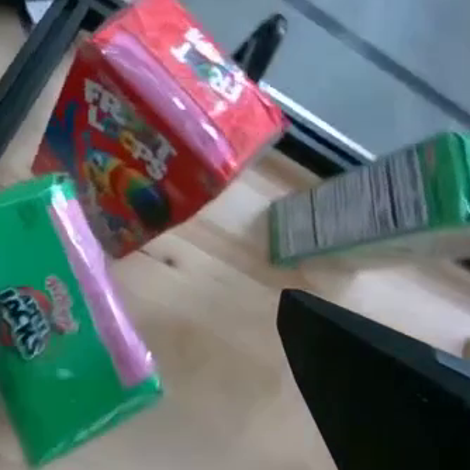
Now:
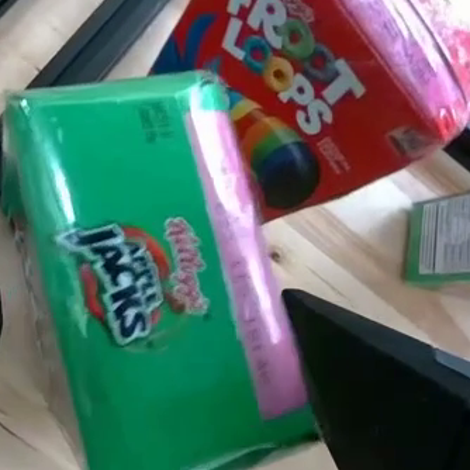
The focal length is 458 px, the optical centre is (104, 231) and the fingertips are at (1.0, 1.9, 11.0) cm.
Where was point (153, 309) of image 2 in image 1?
[45, 334]
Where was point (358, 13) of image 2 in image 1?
[158, 108]
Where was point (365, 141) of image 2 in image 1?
[187, 183]
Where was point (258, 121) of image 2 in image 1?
[124, 171]
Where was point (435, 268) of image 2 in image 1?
[290, 251]
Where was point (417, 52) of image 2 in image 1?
[200, 128]
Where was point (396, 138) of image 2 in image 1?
[201, 182]
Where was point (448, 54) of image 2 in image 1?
[220, 126]
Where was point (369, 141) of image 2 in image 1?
[189, 183]
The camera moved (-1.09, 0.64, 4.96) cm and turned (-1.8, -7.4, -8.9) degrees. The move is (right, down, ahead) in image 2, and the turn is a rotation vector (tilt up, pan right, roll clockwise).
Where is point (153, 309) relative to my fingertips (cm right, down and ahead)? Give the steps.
Same point in image 1: (45, 334)
Lens distortion: small
With the camera's turn undone = (45, 334) rotated by (1.8, 7.4, 8.9) degrees = (91, 312)
Shift in x = 91 - 153 = -62 px
Pixels from centre = 91 - 104 = -13 px
Depth = (focal length * move right - pixels from centre * move ahead) / shift = (458 * (-1.09) - (-13) * 4.96) / (-62) = (-499.22 - (-64.48)) / (-62) = -434.74 / (-62) = 7.0 cm
Right of the camera = (x - centre x) * depth / focal length = (153 - 104) * 7.0 / 458 = 0.7 cm
Down from the camera = (y - centre y) * depth / focal length = (309 - 231) * 7.0 / 458 = 1.2 cm
Offset = (right, down, depth) - fingertips = (0.7, 1.2, 7.0) - (1.0, 1.9, 11.0) = (-0.3, -0.7, -4.0) cm
Is that point where the fingertips would close? no
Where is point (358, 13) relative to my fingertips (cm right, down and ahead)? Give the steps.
Same point in image 1: (158, 108)
Lens distortion: small
With the camera's turn undone = (158, 108) rotated by (1.8, 7.4, 8.9) degrees = (240, 104)
Shift in x = 240 - 358 = -118 px
Pixels from centre = 240 - 104 = 136 px
Depth = (focal length * move right - pixels from centre * move ahead) / shift = (458 * (-1.09) - 136 * 4.96) / (-118) = (-499.22 - 674.56) / (-118) = -1173.78 / (-118) = 9.9 cm
Right of the camera = (x - centre x) * depth / focal length = (358 - 104) * 9.9 / 458 = 5.5 cm
Down from the camera = (y - centre y) * depth / focal length = (13 - 231) * 9.9 / 458 = -4.7 cm
Offset = (right, down, depth) - fingertips = (5.5, -4.7, 9.9) - (1.0, 1.9, 11.0) = (4.5, -6.6, -1.1) cm
Is that point where the fingertips would close? no
